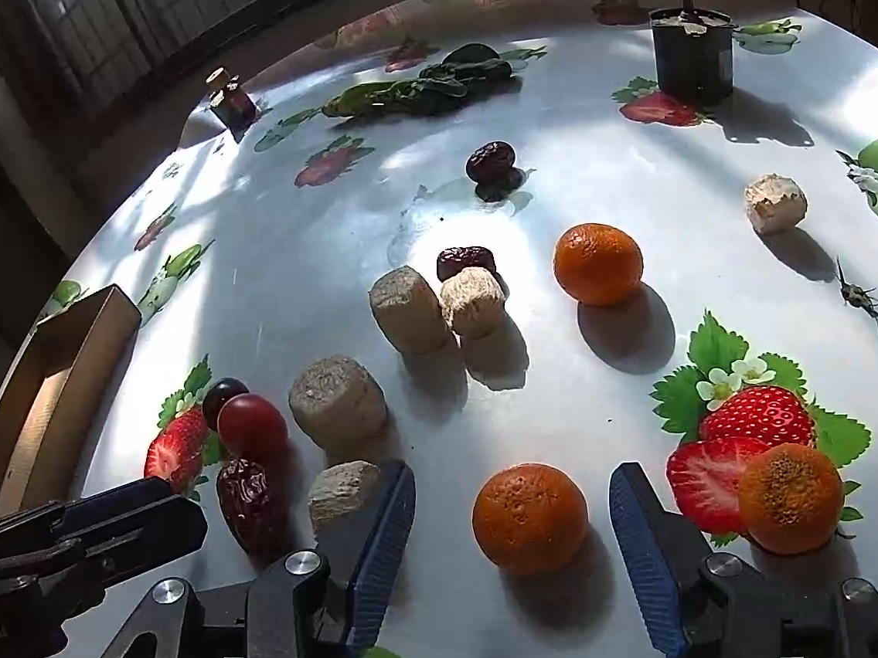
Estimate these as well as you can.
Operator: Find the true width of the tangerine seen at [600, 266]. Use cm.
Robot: 3.4 centimetres
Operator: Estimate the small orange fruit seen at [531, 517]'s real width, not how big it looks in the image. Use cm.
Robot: 3.2 centimetres
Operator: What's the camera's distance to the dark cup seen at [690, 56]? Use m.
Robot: 0.257 metres
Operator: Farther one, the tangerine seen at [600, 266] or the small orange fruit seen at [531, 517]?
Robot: the tangerine
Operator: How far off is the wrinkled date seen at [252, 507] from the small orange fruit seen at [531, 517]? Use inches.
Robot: 4.0 inches
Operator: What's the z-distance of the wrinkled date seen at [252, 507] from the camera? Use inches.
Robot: 5.8 inches
